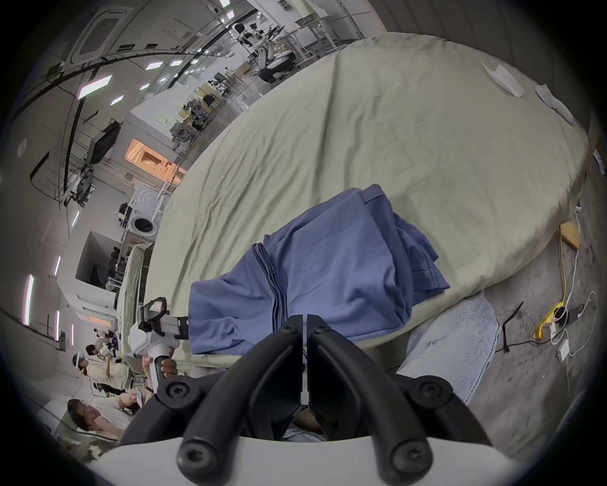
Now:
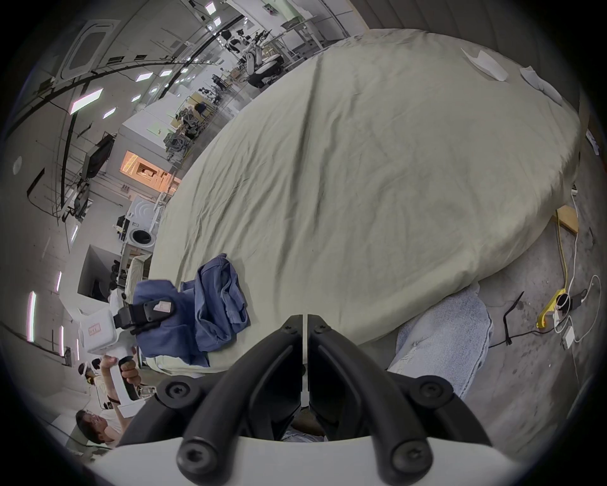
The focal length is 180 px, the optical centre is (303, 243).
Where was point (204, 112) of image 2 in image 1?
[212, 103]
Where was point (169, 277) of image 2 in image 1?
[174, 267]
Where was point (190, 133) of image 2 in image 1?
[197, 124]
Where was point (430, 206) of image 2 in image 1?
[452, 212]
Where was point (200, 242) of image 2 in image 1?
[209, 233]
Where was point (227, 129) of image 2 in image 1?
[238, 122]
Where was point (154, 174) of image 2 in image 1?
[158, 163]
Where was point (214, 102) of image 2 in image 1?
[222, 95]
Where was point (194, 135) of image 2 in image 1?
[202, 126]
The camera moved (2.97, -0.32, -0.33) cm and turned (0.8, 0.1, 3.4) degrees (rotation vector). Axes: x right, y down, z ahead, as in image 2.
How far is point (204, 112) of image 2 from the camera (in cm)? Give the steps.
Same point in image 1: (212, 103)
Lens distortion: too large to triangulate
Depth ≈ 485.2 cm
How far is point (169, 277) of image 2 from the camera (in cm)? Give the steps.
Same point in image 1: (174, 267)
Lens distortion: too large to triangulate
Depth ≈ 54.3 cm
